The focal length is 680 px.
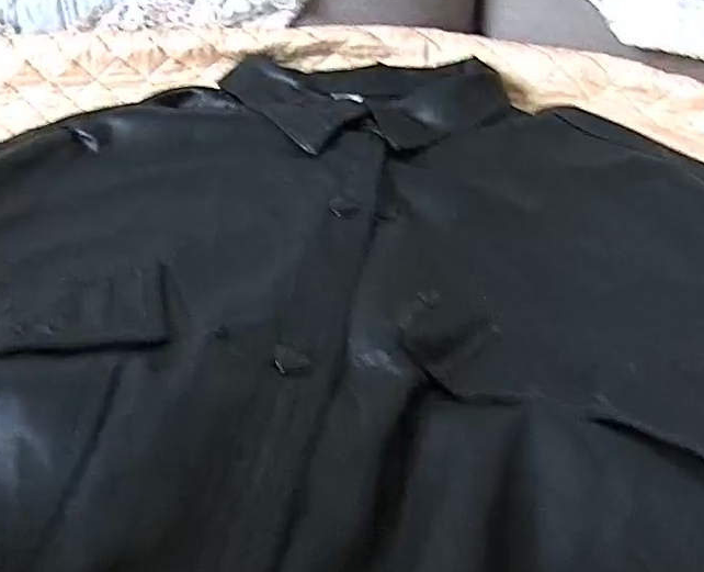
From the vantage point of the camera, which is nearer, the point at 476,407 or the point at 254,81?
the point at 476,407

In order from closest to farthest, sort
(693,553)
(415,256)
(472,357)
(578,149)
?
(693,553), (472,357), (415,256), (578,149)

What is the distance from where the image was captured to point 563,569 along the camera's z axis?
0.180 meters

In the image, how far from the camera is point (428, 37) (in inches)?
18.96

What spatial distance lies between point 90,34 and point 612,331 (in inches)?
17.29

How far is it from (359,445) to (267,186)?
18.9cm

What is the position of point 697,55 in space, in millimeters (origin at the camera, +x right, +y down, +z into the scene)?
(252, -184, 435)

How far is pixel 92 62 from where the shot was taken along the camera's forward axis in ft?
1.581

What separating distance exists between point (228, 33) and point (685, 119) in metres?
0.341

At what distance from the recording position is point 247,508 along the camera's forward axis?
0.634 ft

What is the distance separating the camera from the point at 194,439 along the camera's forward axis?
0.692 ft

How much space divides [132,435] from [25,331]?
0.089 m

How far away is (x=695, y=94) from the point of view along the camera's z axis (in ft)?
1.465

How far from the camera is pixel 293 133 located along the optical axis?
40.0 centimetres

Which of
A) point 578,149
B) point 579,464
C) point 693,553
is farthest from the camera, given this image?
point 578,149

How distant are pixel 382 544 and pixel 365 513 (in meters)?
0.011

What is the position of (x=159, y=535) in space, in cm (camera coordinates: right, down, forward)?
(-5.6, 7.1, 18.1)

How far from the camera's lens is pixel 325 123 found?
403mm

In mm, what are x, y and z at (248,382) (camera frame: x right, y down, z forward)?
(-37, 34, 236)

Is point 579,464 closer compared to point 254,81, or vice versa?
point 579,464

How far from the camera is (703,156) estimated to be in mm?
414

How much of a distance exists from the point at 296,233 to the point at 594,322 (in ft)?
0.480

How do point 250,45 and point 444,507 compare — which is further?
point 250,45
